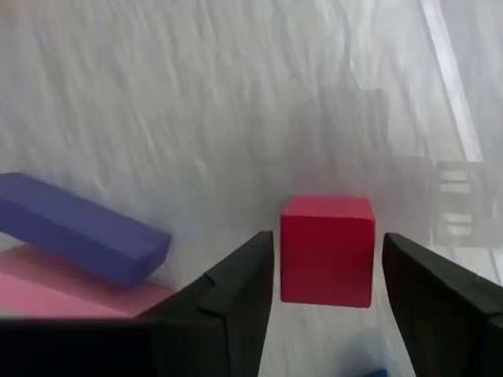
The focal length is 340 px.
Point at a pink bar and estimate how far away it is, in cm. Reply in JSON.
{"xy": [37, 288], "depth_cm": 13.1}
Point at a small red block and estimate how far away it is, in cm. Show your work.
Pixel: (327, 263)
Endpoints: (279, 248), (374, 253)
Apparent size = √((374 - 279)² + (253 - 248)²) = 95 px
Real size ≈ 2.9 cm
Distance from the camera = focal length · real size / apparent size = 340 · 2.9 / 95 = 10.4 cm
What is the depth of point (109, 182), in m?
0.15
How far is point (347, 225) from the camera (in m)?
0.10
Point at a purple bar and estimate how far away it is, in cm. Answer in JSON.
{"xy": [63, 224], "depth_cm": 12.5}
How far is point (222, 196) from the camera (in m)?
0.14
